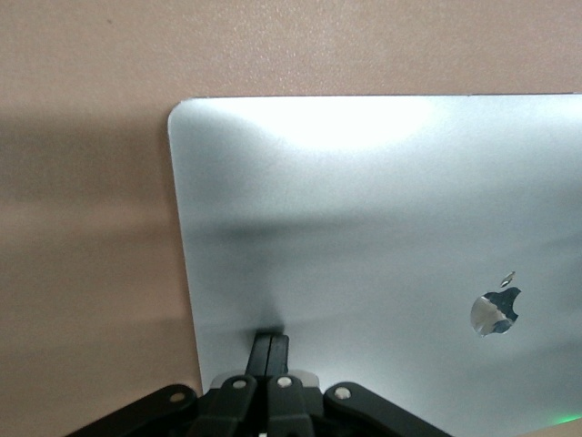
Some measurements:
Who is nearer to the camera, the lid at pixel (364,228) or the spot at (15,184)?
The spot at (15,184).
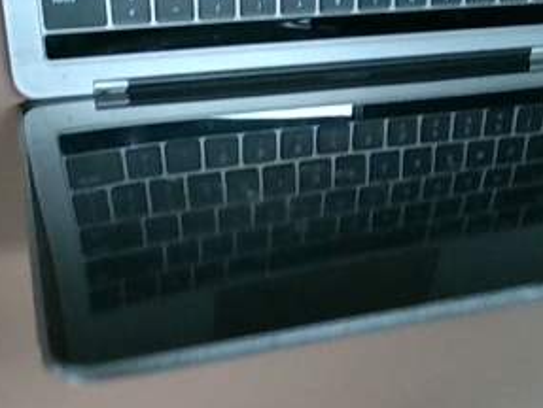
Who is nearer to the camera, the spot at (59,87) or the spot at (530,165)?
The spot at (530,165).
